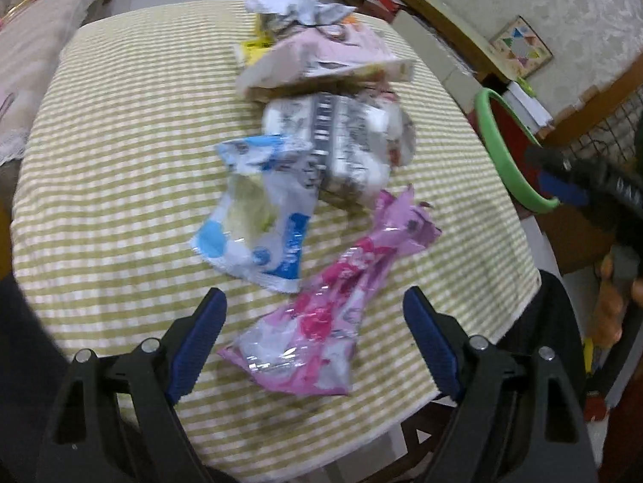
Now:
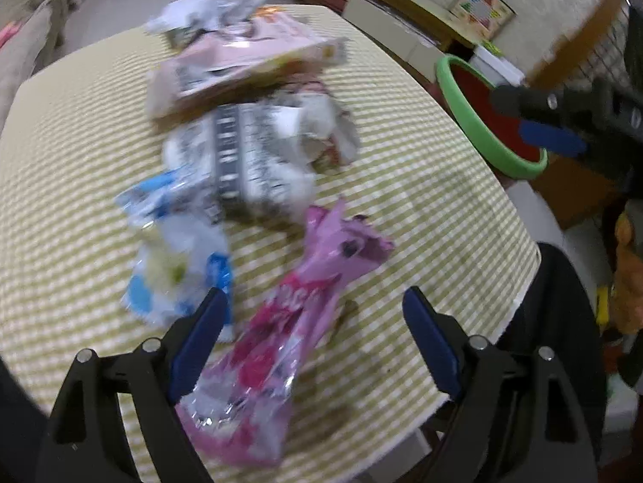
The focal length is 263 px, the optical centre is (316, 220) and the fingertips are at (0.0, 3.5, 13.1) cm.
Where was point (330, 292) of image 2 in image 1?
[385, 262]
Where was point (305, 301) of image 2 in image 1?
[368, 265]
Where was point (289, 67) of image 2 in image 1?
[376, 75]
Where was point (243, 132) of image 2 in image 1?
[336, 119]
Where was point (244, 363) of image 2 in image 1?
[304, 314]
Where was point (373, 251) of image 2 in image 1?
[424, 235]
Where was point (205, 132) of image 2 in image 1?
[305, 110]
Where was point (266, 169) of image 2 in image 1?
[351, 153]
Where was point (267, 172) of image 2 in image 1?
[352, 156]
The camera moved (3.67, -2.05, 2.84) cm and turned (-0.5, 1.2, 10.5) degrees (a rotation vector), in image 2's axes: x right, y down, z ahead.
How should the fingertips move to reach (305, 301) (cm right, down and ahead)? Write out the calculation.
Match in image 1: (368, 265)
Lens distortion: small
Corrected for the turn = (368, 265) rotated by (0.5, -1.2, -10.5) degrees = (369, 253)
Parallax in x = 369 − 305 = 64 px
Pixels from centre = 369 − 316 = 53 px
Depth = (focal length × move right − pixels from centre × move ahead) / parallax = (263 × 3.67 − 53 × 2.84) / 64 = (965.21 − 150.52) / 64 = 814.69 / 64 = 12.7 cm
Right of the camera ≈ -0.6 cm
Down from the camera ≈ 4.1 cm
From the fingertips = (right, down, depth) − fingertips = (-0.6, 4.1, 12.7) − (0.0, 3.5, 13.1) = (-0.6, 0.6, -0.4) cm
Between the fingers? yes
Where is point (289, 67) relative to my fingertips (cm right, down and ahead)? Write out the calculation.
Match in image 1: (376, 75)
Lens distortion: too large to triangulate
Estimated depth ≈ 14.3 cm
Right of the camera ≈ -1.7 cm
Down from the camera ≈ -9.5 cm
From the fingertips = (right, down, depth) − fingertips = (-1.7, -9.5, 14.3) − (0.0, 3.5, 13.1) = (-1.7, -13.0, 1.2) cm
Between the fingers? no
